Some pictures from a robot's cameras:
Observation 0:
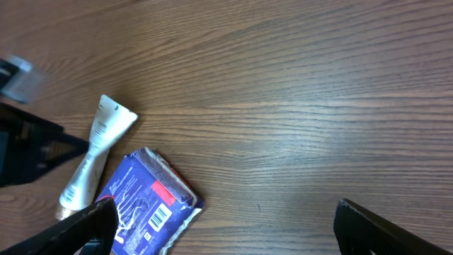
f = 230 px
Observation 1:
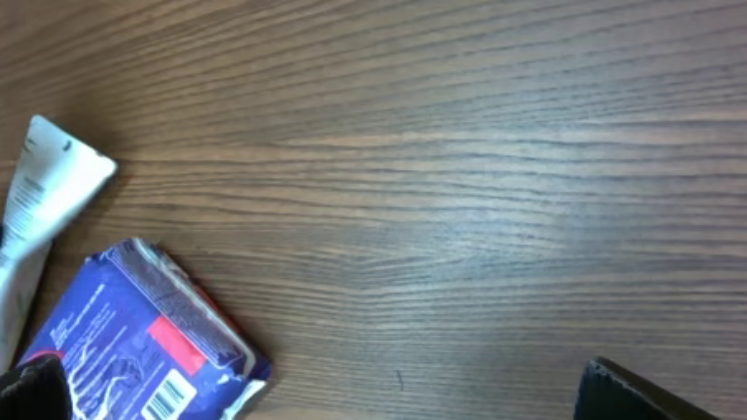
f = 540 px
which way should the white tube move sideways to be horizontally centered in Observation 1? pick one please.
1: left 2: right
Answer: 2
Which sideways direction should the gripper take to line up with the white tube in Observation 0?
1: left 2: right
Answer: 1
